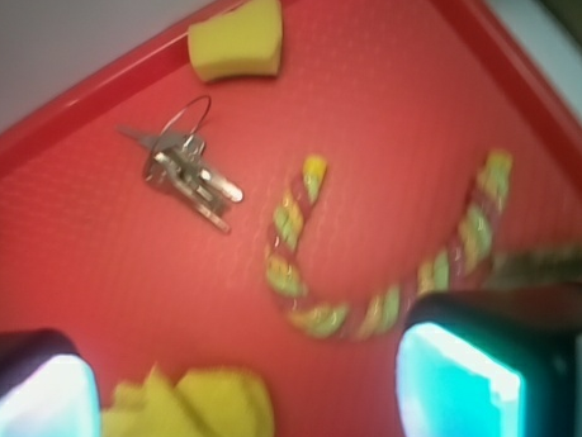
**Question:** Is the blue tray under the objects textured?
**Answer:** The tray is red, not blue.

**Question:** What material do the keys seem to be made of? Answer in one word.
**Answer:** Metal

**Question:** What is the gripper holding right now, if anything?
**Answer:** Nothing

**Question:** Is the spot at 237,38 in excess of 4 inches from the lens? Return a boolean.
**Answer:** True

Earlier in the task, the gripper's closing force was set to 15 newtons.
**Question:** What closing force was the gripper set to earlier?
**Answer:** The gripper's closing force was set to 15 newtons.

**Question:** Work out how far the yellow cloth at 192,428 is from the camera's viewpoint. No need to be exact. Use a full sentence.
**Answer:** The yellow cloth at 192,428 has a depth from the camera of 7 inches.

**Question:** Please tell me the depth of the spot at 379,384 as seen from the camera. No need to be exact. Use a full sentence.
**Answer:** The spot at 379,384 appears at a camera distance of 9 inches.

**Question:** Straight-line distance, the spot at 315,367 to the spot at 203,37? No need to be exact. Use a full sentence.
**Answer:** The Euclidean distance from the spot at 315,367 to the spot at 203,37 measures 8 inches.

